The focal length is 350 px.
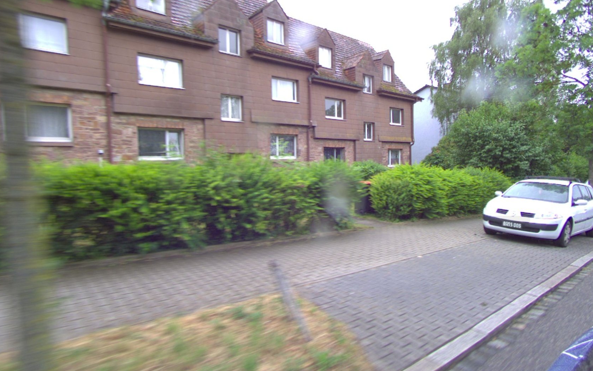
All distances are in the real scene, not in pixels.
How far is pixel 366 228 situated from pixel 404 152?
1660cm

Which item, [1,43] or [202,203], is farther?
[202,203]

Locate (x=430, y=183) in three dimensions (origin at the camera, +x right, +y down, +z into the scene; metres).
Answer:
(3.80, -0.05, 10.06)

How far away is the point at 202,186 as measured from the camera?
19.3 feet

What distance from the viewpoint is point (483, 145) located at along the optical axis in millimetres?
18677

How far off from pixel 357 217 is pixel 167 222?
628cm

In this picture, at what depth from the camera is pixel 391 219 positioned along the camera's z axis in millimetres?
10213

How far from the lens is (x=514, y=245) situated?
7.52 metres

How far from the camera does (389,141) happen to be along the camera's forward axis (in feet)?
75.0

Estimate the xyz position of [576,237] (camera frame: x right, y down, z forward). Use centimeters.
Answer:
(722, 130, 915)

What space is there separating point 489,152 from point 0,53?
19458 millimetres

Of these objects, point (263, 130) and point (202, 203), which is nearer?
point (202, 203)

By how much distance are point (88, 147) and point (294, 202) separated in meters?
8.15

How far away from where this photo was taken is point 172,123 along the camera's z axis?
44.0ft

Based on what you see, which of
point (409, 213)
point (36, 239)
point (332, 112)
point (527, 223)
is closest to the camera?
point (36, 239)

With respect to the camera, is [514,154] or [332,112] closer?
[514,154]

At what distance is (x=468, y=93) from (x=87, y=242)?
90.6 ft

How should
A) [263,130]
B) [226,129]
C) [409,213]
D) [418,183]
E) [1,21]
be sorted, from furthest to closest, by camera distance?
[263,130] → [226,129] → [409,213] → [418,183] → [1,21]

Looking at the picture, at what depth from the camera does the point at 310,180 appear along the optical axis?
25.0ft

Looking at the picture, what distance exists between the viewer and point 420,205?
10.3m

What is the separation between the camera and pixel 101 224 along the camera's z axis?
210 inches

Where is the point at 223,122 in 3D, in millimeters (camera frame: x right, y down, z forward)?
(-3093, -2572, 14644)

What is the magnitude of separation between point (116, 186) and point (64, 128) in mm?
8451
